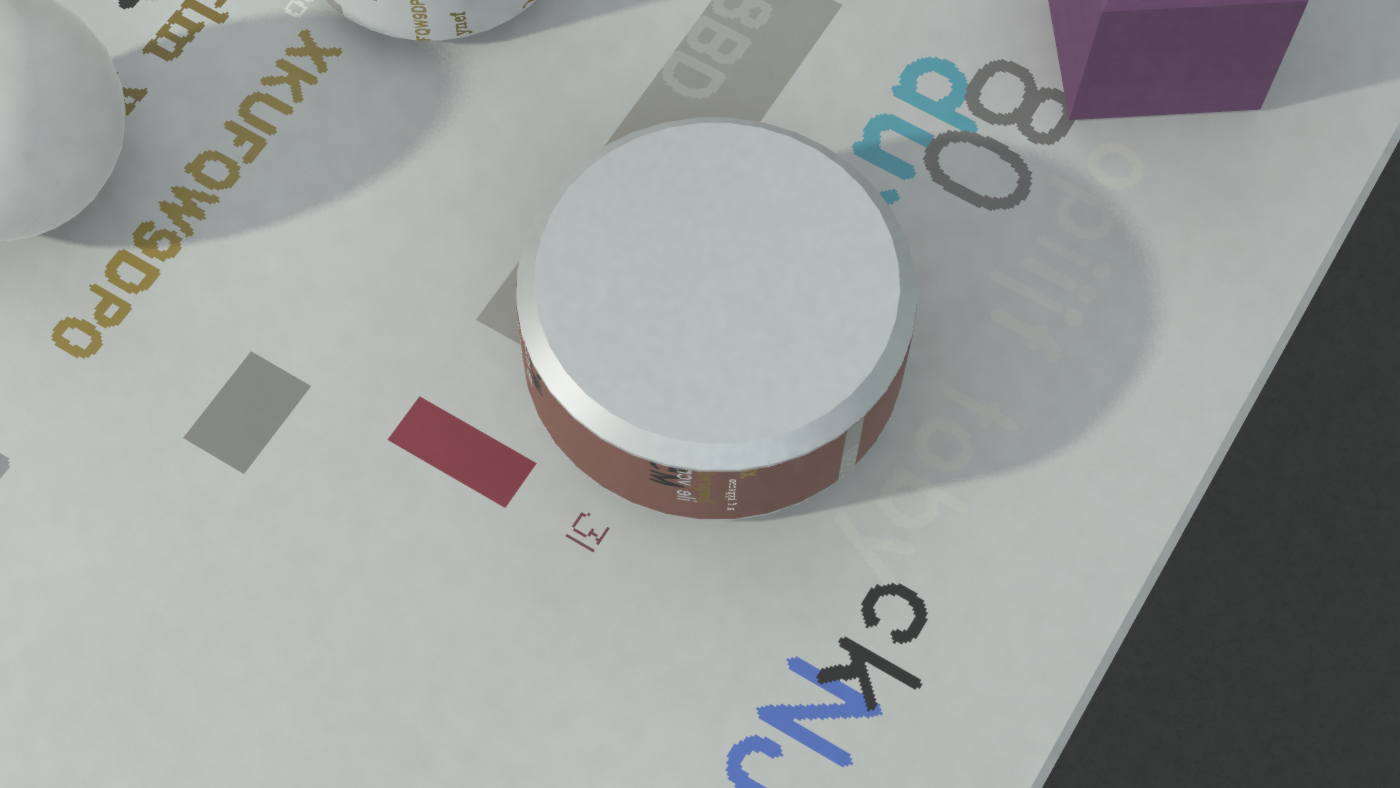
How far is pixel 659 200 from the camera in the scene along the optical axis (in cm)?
47.5

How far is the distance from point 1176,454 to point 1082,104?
0.088 meters

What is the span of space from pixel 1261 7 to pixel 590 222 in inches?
6.13

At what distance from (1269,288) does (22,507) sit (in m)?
0.282

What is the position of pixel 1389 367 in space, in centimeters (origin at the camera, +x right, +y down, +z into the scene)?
(39.7, -1.5, 128.0)

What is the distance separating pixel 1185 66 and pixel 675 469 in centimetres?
15.7

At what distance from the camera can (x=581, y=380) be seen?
0.456 meters

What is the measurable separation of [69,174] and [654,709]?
17.0cm

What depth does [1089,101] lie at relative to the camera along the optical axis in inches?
20.42

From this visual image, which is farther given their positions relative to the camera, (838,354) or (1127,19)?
(1127,19)

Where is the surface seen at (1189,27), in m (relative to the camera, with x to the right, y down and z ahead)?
(0.109, -0.082, 0.494)

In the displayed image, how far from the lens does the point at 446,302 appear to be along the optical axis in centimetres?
50.3

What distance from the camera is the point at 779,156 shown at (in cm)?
48.0

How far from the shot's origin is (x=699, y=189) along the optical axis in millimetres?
476

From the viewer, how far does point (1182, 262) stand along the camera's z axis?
0.511 meters

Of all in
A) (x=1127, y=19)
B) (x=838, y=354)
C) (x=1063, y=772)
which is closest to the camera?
(x=838, y=354)

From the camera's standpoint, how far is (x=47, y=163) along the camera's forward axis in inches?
18.56

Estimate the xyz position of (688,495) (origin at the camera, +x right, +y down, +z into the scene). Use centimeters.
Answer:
(-0.2, 2.1, 46.5)

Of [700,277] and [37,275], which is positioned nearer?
[700,277]

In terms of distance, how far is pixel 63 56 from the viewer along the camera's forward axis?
1.550 feet

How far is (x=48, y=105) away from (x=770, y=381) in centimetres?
16.3

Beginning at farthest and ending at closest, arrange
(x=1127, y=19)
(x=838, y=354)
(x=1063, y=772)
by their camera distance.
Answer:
1. (x=1063, y=772)
2. (x=1127, y=19)
3. (x=838, y=354)

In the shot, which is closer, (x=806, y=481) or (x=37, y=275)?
(x=806, y=481)
